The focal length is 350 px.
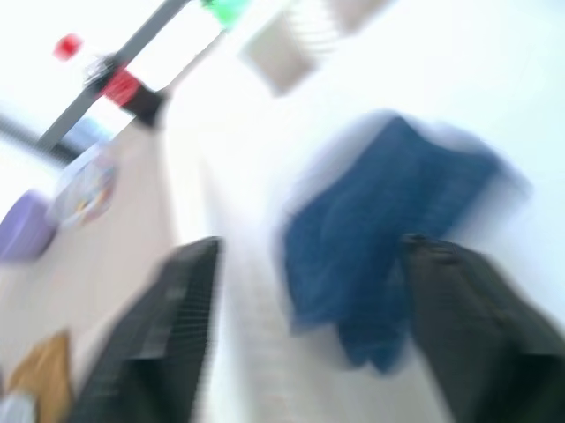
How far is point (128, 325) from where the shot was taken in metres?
0.064

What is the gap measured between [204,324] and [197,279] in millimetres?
12

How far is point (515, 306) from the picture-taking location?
6.4 centimetres

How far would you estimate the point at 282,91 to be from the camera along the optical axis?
11.08 inches

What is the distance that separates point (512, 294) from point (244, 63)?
242 millimetres

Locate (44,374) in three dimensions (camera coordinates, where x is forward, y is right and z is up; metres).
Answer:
(0.371, -0.252, -0.177)

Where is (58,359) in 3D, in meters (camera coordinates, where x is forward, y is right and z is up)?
(0.373, -0.238, -0.162)

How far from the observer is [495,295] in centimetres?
6.6

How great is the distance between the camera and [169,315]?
0.065 meters

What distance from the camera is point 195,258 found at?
82mm

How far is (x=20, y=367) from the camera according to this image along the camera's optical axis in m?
0.419

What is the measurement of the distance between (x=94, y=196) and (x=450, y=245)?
1.772ft

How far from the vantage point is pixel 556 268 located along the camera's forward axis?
130mm

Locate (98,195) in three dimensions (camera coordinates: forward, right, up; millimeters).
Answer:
(513, -267, 24)

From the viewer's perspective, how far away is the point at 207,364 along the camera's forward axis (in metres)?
0.084

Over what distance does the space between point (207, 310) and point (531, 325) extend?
0.068 metres
